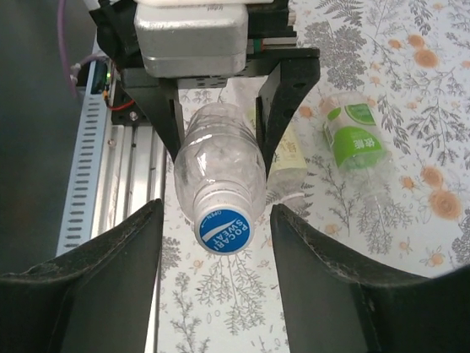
In this gripper-camera view, which is closer to the fingertips: the pale-label bottle at (288, 150) or the cap at (225, 230)?
The cap.

Which sideways move, left or right, gets the gripper away from the green-label bottle at (355, 140)?
Left.

To land on the green-label bottle at (355, 140), should the cap at (225, 230) move up or down on screen?
Up.

